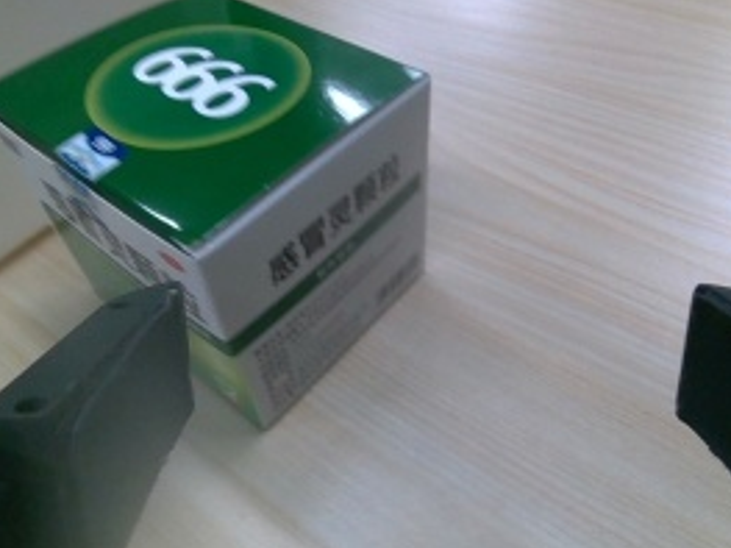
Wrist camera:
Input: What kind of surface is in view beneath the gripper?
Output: A pale, wood-grained surface
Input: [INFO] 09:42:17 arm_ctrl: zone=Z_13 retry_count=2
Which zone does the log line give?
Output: The log line gives the zone as Z_13.
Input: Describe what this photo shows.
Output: A green and white box printed with 999 and Chinese characters sits on a pale, wood-grained surface. Two dark gripper fingers come in from the left and right edges of the view. Nothing sits on the surface between the box and the right finger.
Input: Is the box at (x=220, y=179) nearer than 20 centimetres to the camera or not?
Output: yes
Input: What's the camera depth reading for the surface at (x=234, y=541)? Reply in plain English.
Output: The z-distance from the camera to the surface at (x=234, y=541) is 15 centimetres.
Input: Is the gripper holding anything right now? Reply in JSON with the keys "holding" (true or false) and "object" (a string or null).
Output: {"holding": false, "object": null}
